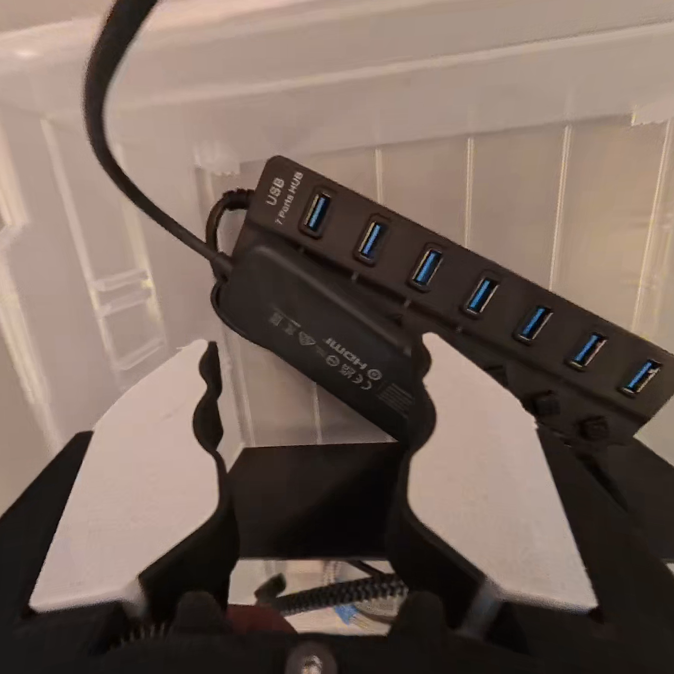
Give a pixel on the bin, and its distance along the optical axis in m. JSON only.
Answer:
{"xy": [356, 48], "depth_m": 0.093}

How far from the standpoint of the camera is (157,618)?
2.39 inches

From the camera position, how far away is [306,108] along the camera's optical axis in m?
0.13

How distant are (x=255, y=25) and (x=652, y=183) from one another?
0.16 metres

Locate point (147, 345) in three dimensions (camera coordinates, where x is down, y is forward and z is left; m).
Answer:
(0.004, 0.150, 0.069)

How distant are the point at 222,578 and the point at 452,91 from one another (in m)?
0.13

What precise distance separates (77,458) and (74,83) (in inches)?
2.97

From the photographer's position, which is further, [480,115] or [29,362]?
[480,115]

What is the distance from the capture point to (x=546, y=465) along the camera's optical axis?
0.265 ft

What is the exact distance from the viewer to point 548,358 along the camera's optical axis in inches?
6.45

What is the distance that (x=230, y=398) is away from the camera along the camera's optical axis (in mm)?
202

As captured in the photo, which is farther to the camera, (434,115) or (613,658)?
(434,115)

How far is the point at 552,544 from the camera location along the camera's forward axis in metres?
0.07

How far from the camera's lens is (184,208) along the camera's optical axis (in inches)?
6.81

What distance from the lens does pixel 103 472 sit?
0.07 meters

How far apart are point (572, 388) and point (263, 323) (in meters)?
0.12

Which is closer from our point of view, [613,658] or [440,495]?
[613,658]

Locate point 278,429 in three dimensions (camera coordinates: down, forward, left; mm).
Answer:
(48, 209, 30)
